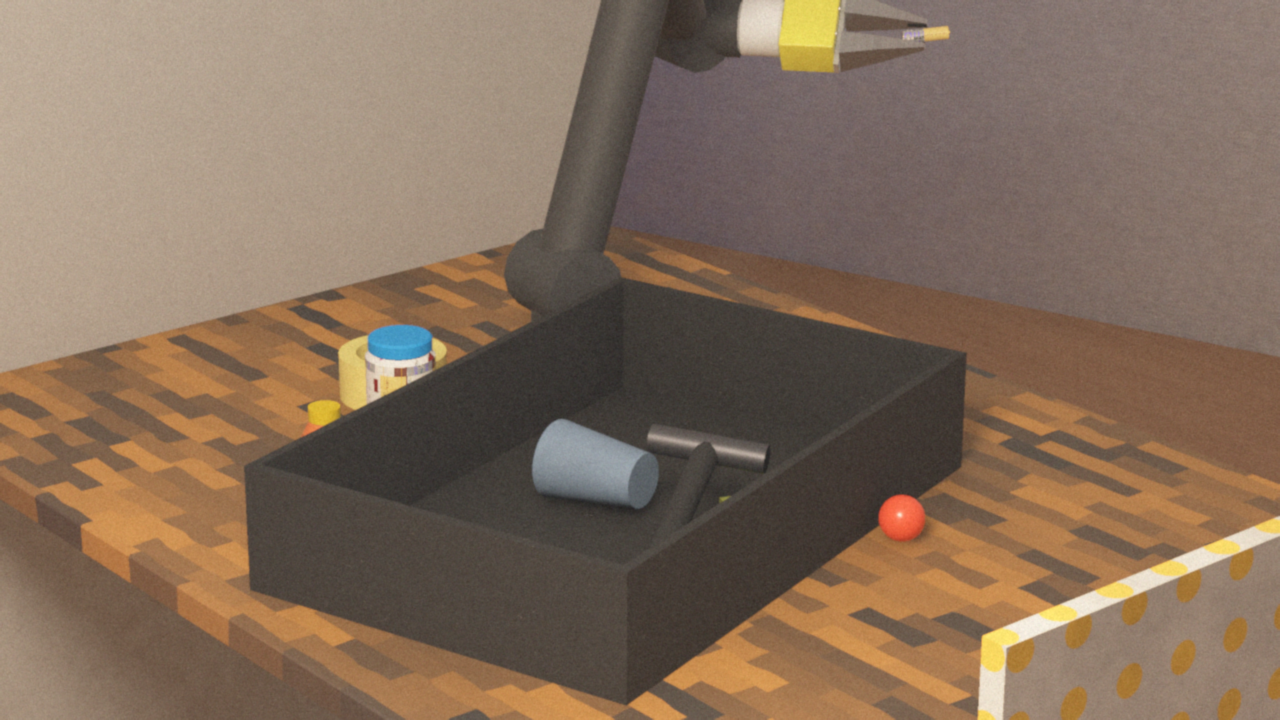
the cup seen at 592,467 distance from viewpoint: 8.9ft
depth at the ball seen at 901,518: 8.8ft
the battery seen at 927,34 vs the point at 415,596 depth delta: 2.4ft
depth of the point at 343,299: 10.9ft
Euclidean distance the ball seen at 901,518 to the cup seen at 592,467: 1.0ft
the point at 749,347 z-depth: 9.7ft
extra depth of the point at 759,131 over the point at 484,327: 7.1ft
